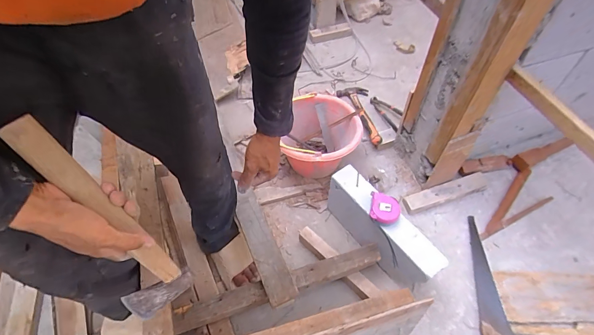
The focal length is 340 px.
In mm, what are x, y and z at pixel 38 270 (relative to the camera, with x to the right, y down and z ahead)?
(-343, 136, 447)

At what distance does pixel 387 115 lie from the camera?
1391mm

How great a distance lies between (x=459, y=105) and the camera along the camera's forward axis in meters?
0.90

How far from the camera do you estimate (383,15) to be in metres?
1.86

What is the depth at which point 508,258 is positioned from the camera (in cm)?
109.4

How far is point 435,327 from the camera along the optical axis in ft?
3.14

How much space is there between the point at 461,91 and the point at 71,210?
2.886 feet

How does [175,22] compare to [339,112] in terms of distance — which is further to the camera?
[339,112]

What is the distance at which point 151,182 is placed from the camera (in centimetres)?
92.3

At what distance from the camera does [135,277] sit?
2.337ft

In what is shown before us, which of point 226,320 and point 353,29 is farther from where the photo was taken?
point 353,29

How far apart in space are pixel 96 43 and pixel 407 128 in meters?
0.97

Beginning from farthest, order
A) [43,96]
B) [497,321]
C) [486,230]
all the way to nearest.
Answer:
1. [486,230]
2. [497,321]
3. [43,96]

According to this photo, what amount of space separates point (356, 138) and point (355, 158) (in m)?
0.21

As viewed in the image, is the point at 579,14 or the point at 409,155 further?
the point at 409,155

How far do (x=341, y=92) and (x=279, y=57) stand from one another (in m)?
1.03

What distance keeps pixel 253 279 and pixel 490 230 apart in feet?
2.63

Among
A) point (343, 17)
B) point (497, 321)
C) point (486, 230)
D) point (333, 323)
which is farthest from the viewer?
point (343, 17)

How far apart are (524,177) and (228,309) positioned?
1.12 m

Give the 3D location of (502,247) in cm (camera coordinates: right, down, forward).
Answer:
(68.7, 26.6, 112.1)

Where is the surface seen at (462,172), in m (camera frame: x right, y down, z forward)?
(0.622, 0.018, 1.263)

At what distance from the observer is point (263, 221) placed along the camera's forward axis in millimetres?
961

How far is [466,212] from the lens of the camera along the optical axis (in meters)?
1.16
